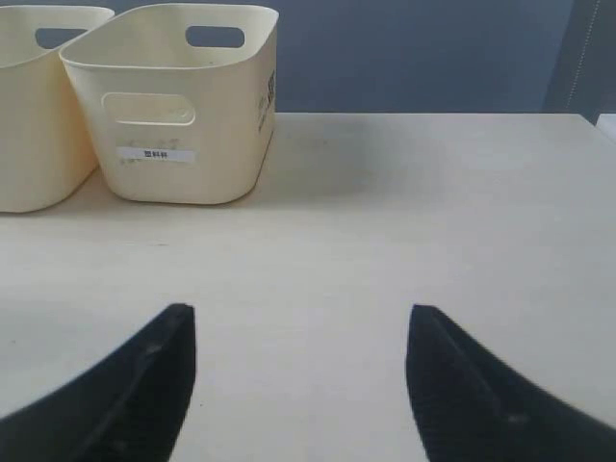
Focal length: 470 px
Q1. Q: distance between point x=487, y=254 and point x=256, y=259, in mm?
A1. ~201 millimeters

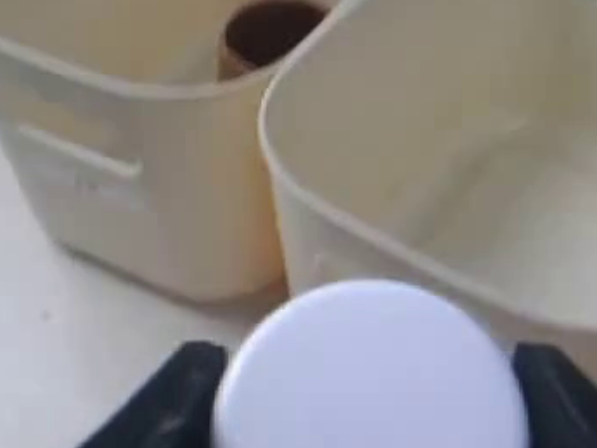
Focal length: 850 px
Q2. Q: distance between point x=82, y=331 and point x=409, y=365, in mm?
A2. ~351 millimeters

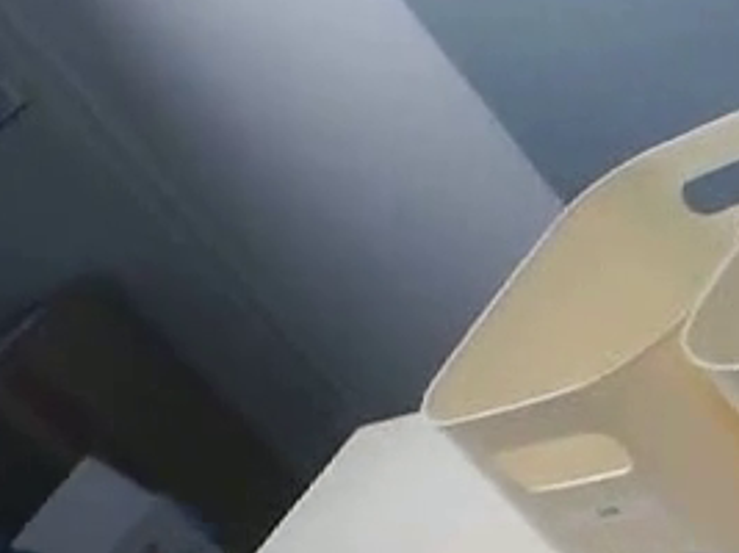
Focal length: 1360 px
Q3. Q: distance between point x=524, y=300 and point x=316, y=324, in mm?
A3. ~1117 millimeters

